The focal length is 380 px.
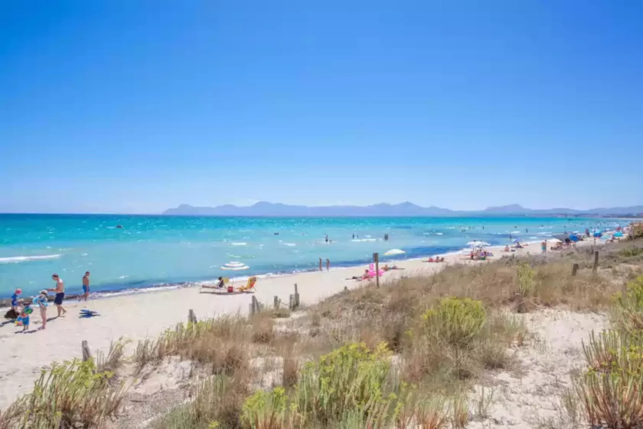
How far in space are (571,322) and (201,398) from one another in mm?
6693

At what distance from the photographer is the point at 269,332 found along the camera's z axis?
24.3 feet

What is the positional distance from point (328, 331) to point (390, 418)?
13.3 feet

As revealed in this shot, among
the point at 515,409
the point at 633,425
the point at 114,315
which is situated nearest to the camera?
the point at 633,425

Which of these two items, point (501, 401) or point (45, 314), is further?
point (45, 314)

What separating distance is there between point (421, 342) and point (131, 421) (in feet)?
12.4

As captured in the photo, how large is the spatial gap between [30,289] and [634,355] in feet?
81.6

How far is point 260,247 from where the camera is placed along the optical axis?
44.7 meters

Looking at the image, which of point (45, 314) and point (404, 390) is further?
point (45, 314)

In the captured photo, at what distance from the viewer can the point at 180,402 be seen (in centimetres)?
457

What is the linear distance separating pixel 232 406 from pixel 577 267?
10.5 meters

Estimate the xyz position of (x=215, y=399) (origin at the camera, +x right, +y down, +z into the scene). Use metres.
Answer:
(-1.07, 1.86, 3.81)

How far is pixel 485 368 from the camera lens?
192 inches

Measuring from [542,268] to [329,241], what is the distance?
42.1 m

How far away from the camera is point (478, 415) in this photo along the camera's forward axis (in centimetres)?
366

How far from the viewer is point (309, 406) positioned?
3545 mm

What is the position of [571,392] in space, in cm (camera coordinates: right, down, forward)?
(265, 188, 401)

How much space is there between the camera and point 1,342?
10891 millimetres

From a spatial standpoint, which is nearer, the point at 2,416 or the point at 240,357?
the point at 2,416

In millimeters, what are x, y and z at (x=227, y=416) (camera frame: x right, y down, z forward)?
(-925, 1981, 3715)

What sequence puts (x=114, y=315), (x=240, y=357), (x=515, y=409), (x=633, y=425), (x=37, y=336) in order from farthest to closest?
(x=114, y=315), (x=37, y=336), (x=240, y=357), (x=515, y=409), (x=633, y=425)

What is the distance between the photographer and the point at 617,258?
14.8 m

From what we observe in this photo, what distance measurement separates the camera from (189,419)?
365 cm
